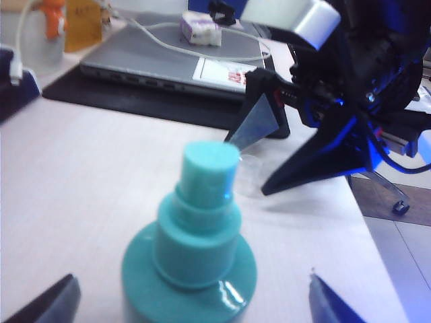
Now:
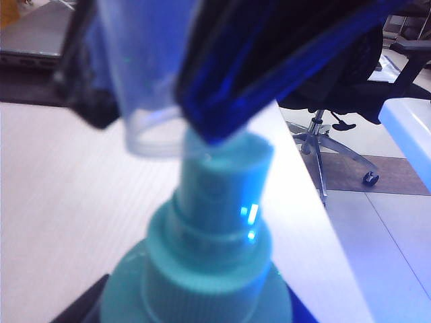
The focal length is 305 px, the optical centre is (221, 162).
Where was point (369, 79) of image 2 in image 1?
[406, 108]
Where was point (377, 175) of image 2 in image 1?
[408, 205]
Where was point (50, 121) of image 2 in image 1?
[138, 124]
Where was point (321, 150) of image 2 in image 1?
[354, 175]
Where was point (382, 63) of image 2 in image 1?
[420, 93]
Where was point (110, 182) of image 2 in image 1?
hidden
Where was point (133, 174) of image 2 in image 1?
hidden
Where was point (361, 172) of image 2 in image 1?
[392, 200]
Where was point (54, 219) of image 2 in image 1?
[151, 199]
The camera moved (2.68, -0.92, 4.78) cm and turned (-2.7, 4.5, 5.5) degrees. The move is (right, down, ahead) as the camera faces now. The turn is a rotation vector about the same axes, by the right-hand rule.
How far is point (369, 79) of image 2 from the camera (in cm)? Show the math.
Match in image 1: (406, 108)
Lens distortion: small
With the camera's turn undone = (406, 108) rotated by (2.7, -4.5, -5.5) degrees = (370, 80)
Shift in x = 370 − 369 = 1 px, too small to triangulate
Depth by eye ≈ 102.3 cm
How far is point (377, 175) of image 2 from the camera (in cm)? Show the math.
Match in image 1: (408, 205)
Lens distortion: small
With the camera's turn undone = (408, 205) rotated by (2.7, -4.5, -5.5) degrees = (378, 173)
Shift in y = 173 − 175 = -2 px, too small to triangulate
Depth by eye ≈ 132.5 cm
